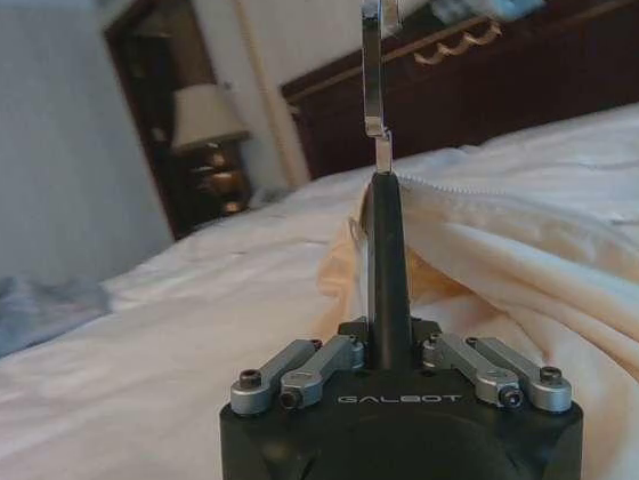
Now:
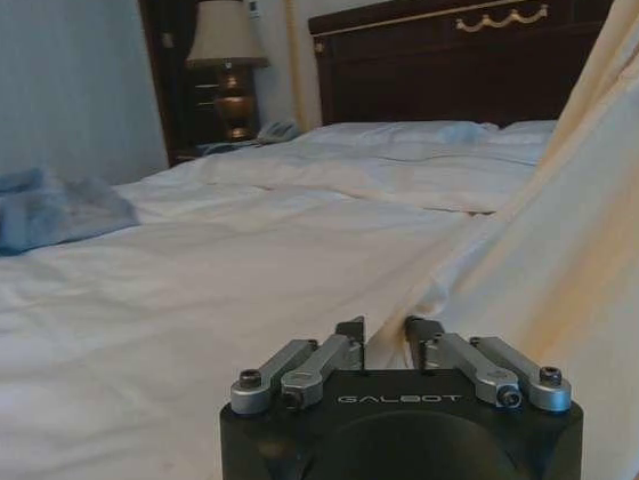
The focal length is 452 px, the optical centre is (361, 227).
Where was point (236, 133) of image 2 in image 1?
[230, 207]
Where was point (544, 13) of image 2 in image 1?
[497, 30]
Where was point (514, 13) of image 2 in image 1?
[466, 35]
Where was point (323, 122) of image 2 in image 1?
[311, 179]
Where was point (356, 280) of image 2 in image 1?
[305, 329]
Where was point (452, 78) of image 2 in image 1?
[424, 110]
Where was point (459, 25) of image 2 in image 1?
[418, 59]
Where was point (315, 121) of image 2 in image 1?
[304, 180]
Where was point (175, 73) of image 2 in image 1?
[169, 163]
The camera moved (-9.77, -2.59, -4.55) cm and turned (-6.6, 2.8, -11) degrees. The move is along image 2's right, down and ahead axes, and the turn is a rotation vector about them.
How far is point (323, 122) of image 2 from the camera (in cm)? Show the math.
Same point in image 1: (311, 179)
Lens distortion: small
Corrected for the turn = (311, 179) rotated by (6.6, -2.8, 11) degrees = (303, 114)
Parallax in x = 303 − 323 = -20 px
Pixels from centre = 303 − 361 = -58 px
Depth = (focal length × move right − pixels from centre × move ahead) / parallax = (452 × (-9.77) − (-58) × (-4.55)) / (-20) = (-4416.04 − 263.9) / (-20) = -4679.94 / (-20) = 234.0 cm
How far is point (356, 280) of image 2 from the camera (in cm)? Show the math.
Same point in image 1: (305, 329)
Lens distortion: small
Corrected for the turn = (305, 329) rotated by (6.6, -2.8, 11) degrees = (270, 262)
Parallax in x = 270 − 356 = -86 px
Pixels from centre = 270 − 361 = -91 px
Depth = (focal length × move right − pixels from centre × move ahead) / parallax = (452 × (-9.77) − (-91) × (-4.55)) / (-86) = (-4416.04 − 414.05) / (-86) = -4830.09 / (-86) = 56.2 cm
